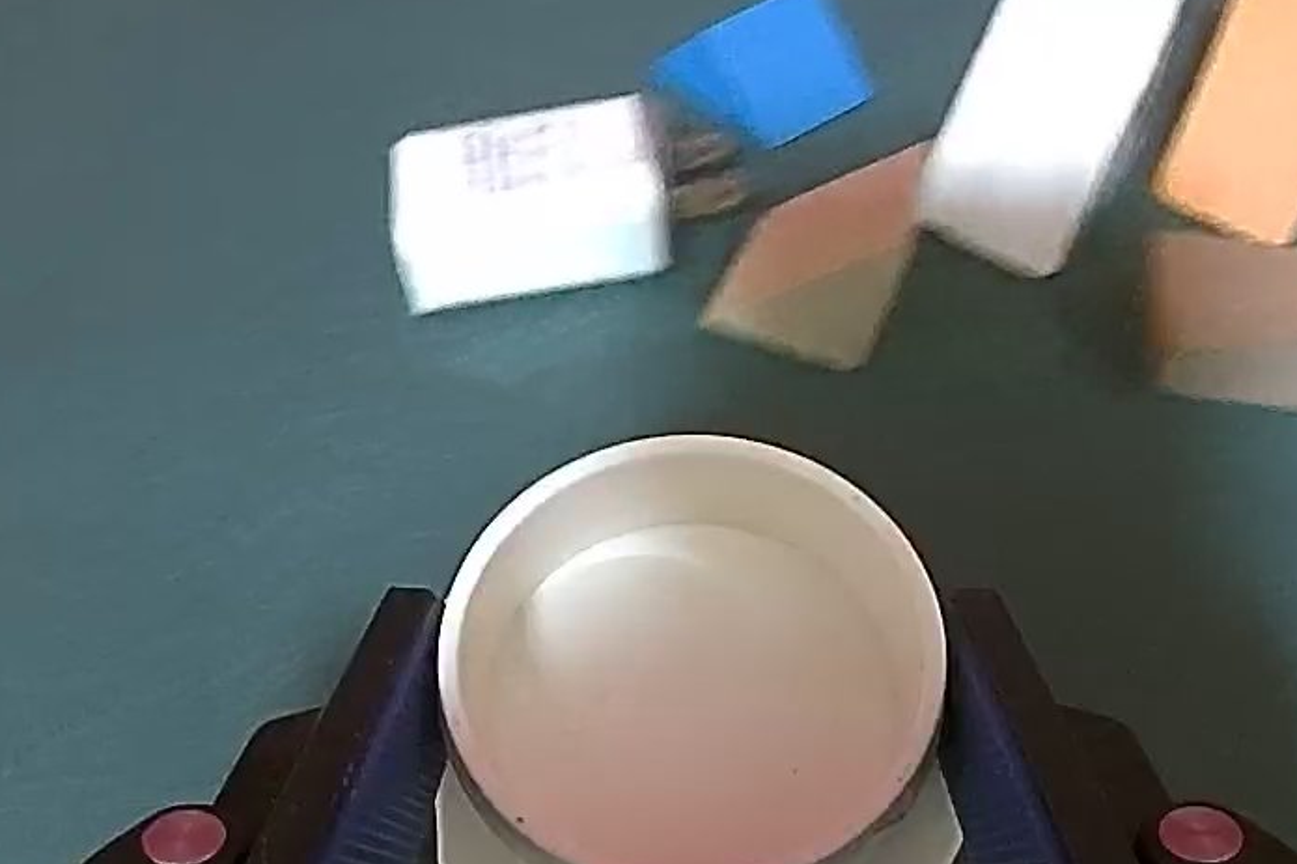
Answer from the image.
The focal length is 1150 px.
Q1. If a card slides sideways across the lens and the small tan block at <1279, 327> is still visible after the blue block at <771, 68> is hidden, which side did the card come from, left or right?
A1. left

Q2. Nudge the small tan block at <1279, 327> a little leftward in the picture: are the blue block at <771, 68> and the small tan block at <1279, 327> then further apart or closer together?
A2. closer together

